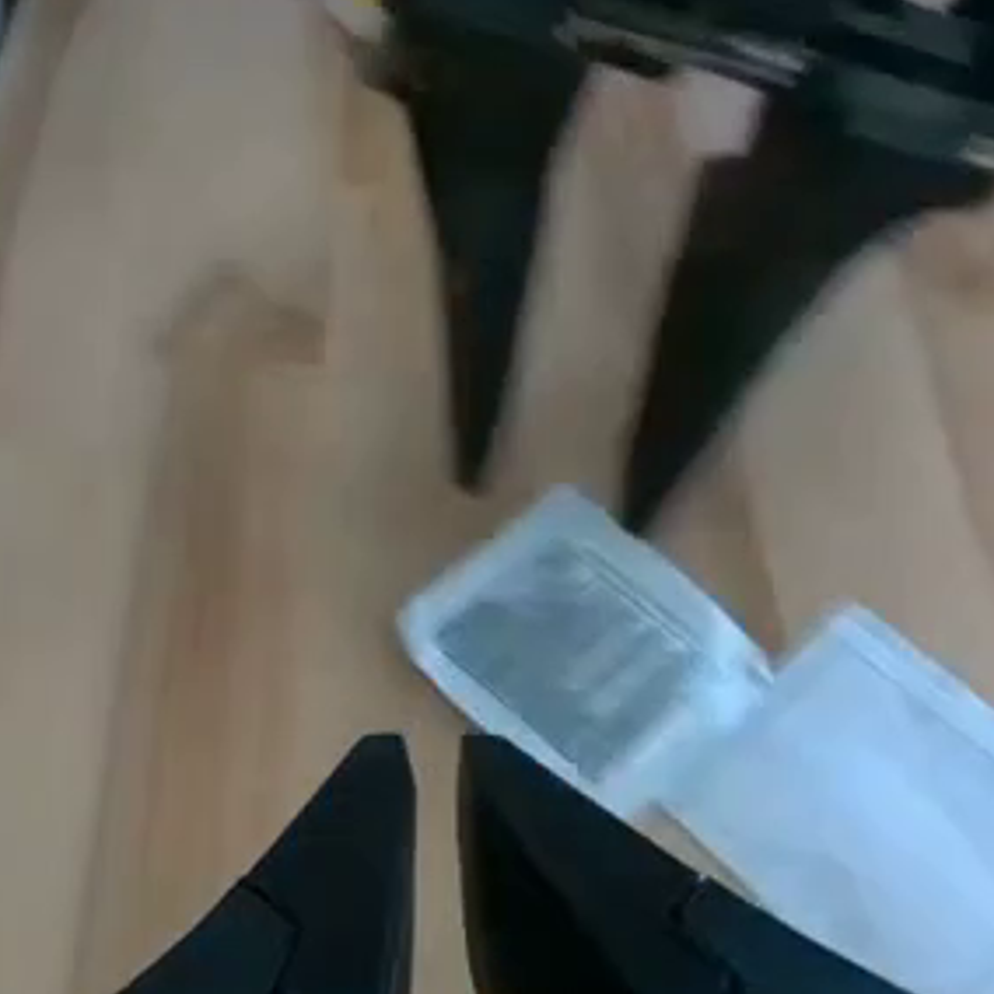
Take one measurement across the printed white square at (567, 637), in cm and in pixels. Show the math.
True size: about 5.6 cm
Opposite edges: (478, 548), (691, 761)
Size in the image = sqrt((691 - 478)^2 + (761 - 548)^2) = 301 px
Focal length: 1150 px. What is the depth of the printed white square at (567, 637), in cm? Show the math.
Depth = focal length * true size / size in the image = 1150 * 5.6 / 301 = 21.4 cm
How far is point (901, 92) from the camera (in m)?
0.177
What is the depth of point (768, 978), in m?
0.062
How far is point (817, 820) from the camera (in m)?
0.192
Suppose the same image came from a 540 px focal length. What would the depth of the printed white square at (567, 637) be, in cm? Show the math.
Depth = focal length * true size / size in the image = 540 * 5.6 / 301 = 10.0 cm
